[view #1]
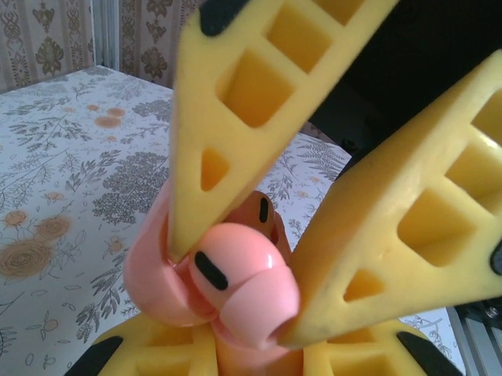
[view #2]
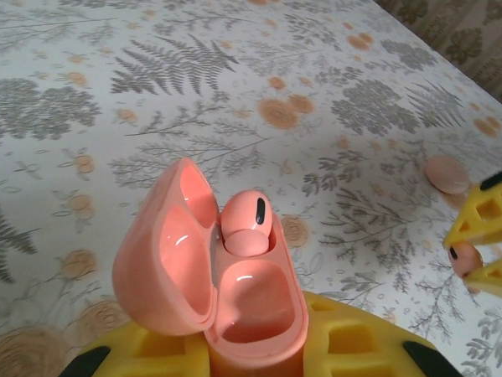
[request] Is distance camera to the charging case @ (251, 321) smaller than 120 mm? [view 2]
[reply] Yes
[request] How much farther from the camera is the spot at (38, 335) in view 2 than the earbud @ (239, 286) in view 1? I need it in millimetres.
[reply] 123 mm
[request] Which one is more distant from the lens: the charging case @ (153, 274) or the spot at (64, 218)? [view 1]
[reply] The spot at (64, 218)
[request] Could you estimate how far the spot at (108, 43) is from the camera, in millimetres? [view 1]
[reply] About 702 mm
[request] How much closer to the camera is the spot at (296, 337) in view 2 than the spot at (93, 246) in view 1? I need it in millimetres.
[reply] 243 mm
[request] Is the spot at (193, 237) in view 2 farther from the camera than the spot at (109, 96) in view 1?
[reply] No
